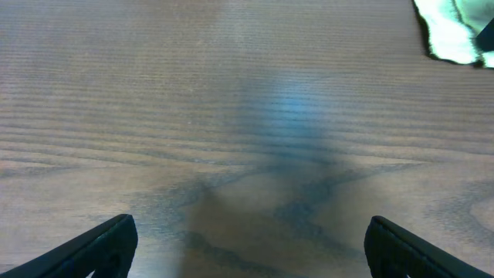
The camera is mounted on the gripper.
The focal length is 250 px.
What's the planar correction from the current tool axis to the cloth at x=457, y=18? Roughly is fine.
Right: 21 cm, up: 7 cm.
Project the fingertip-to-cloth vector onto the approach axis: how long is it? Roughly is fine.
21 cm.
